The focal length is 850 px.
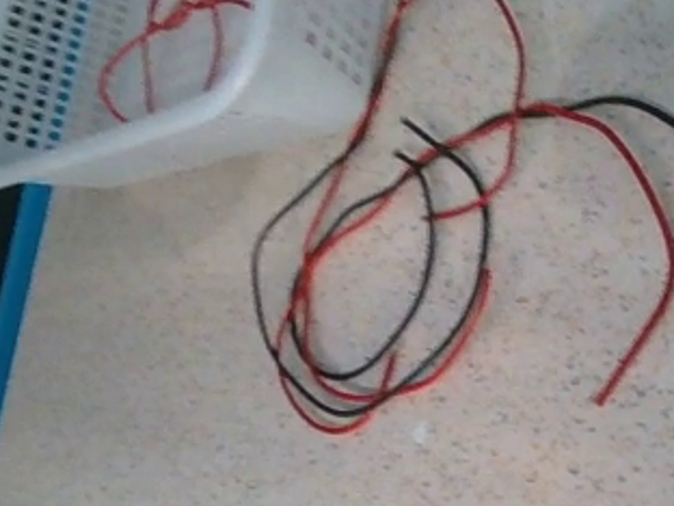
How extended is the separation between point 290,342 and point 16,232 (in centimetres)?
43.3

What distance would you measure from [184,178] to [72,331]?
15.9 centimetres

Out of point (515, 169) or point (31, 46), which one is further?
point (31, 46)

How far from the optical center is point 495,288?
372 millimetres

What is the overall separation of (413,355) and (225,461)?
0.481ft

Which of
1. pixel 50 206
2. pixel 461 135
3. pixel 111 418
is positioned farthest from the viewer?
pixel 50 206

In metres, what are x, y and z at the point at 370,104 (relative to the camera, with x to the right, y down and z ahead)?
(0.019, -0.078, 0.462)

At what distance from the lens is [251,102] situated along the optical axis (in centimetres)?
39.0

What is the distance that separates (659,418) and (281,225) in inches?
10.24

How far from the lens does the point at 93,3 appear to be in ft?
2.208

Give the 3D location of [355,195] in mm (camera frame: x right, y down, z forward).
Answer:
(10, -30, 457)

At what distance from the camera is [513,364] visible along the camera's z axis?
0.353m

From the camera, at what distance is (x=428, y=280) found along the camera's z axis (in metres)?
0.401

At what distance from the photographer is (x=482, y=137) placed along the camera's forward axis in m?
0.402

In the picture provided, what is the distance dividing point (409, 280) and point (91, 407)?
297 mm

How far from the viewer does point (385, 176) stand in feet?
1.457

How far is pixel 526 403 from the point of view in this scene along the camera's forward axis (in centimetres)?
34.3

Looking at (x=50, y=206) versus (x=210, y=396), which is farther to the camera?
(x=50, y=206)

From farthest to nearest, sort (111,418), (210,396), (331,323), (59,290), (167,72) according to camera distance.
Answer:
(59,290) > (167,72) > (111,418) > (210,396) > (331,323)

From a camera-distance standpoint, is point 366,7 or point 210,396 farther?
point 210,396

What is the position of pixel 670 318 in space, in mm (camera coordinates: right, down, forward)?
(125, 25, 307)

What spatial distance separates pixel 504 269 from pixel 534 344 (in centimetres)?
4.0

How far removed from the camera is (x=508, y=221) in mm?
377
